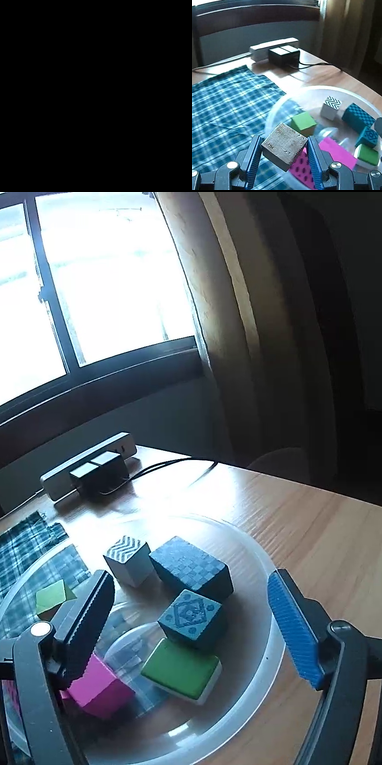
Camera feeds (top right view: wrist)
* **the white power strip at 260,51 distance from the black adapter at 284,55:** 7.7 cm.
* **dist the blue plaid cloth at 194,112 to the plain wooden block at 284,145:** 23.1 cm.
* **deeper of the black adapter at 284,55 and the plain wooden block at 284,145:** The black adapter.
